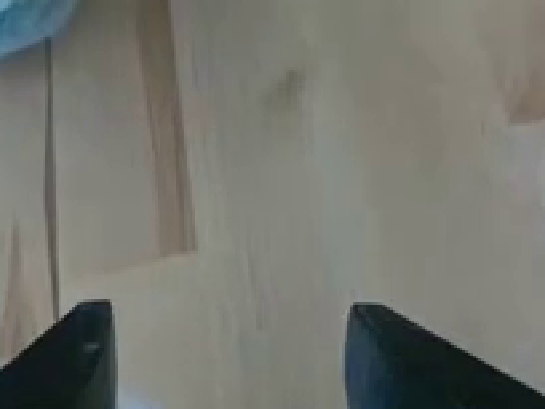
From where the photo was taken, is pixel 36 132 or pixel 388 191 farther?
pixel 36 132

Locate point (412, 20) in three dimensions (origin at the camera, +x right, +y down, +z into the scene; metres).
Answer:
(0.039, -0.053, 0.253)

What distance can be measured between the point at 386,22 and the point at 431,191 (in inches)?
2.18

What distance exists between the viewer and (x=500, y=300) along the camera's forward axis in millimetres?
215

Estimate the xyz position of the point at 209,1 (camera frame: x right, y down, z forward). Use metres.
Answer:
(-0.021, -0.065, 0.276)

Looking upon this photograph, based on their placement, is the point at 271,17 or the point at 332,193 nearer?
the point at 332,193

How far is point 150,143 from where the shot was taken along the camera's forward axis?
0.260 m

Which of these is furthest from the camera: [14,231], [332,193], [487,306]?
[14,231]

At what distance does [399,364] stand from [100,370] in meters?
0.030

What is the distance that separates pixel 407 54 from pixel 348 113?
0.077 feet

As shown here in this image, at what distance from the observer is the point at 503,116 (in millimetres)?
234

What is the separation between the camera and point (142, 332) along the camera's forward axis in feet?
0.771

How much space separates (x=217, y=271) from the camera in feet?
0.776

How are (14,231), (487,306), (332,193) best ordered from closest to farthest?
1. (487,306)
2. (332,193)
3. (14,231)

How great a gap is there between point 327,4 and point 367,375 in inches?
7.17

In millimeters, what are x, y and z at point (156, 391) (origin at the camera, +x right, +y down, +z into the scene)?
(-31, 49, 227)

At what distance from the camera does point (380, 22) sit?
0.838 ft

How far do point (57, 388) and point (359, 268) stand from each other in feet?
0.507

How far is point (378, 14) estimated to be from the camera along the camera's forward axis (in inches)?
10.13

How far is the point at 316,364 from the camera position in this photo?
219 mm

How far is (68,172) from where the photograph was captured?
0.264 m

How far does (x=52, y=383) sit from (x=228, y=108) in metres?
0.184
